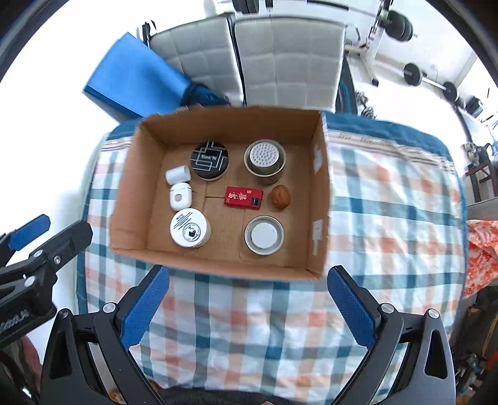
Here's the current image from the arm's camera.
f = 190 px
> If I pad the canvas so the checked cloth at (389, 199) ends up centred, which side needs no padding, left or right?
left
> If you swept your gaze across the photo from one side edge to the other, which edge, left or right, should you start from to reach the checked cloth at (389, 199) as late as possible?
left
